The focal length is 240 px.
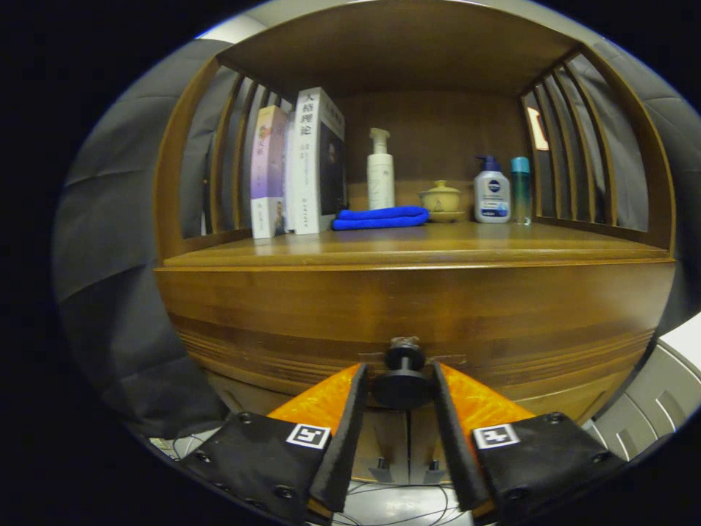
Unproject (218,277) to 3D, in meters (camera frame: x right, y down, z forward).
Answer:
(-0.110, 0.012, 0.176)

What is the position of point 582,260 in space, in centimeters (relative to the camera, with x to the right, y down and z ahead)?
(14.9, -0.5, 10.3)

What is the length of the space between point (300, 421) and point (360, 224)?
0.921 feet

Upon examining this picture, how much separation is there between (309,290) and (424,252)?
0.077 meters

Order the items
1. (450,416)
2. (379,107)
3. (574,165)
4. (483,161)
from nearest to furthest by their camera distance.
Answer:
(450,416) → (574,165) → (483,161) → (379,107)

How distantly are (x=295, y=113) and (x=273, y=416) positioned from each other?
0.422 meters

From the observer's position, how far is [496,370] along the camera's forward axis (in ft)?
0.433

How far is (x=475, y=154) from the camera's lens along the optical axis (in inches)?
15.74

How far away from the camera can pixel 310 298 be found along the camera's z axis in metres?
0.155

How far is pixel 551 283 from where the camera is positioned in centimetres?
11.2

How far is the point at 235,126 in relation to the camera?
29.8 cm

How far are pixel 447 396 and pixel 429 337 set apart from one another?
0.055 meters

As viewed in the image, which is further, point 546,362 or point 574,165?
point 574,165

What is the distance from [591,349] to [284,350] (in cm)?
25.2

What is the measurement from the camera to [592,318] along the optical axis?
10.5 centimetres

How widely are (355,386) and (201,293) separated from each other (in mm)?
163

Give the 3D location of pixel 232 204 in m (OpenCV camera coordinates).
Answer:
(-0.190, -0.104, 0.335)

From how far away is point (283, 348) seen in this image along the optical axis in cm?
17.0

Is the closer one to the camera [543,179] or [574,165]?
[574,165]

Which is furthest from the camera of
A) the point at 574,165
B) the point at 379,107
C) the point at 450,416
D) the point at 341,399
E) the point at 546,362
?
the point at 379,107

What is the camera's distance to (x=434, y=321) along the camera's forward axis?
0.137 meters

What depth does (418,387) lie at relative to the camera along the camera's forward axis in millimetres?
110

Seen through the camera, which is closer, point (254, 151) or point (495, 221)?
point (254, 151)
